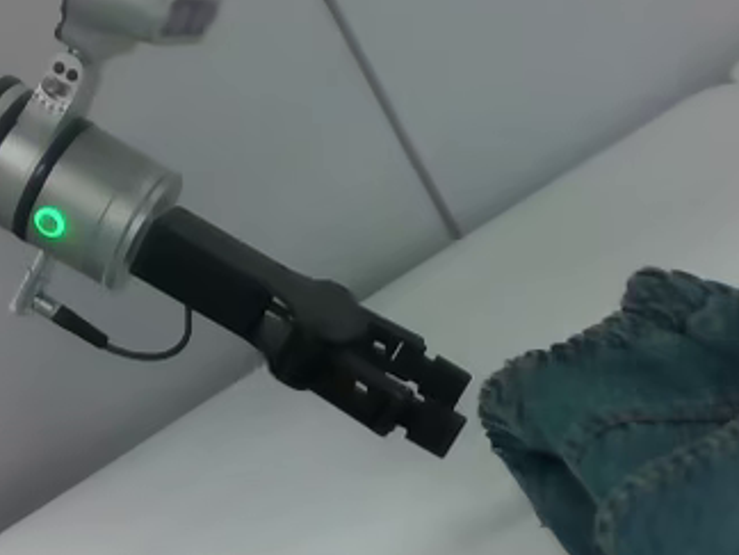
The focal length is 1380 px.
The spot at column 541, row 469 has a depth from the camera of fifty-nine centimetres.
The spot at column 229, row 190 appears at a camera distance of eighty-seven centimetres.
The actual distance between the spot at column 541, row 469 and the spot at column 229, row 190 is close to thirty-five centimetres.
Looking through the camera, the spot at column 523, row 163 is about ninety-four centimetres away.
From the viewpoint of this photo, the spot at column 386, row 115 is eighty-nine centimetres away.
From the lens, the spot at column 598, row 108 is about ninety-four centimetres away.
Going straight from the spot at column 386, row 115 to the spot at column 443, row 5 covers eight centimetres.
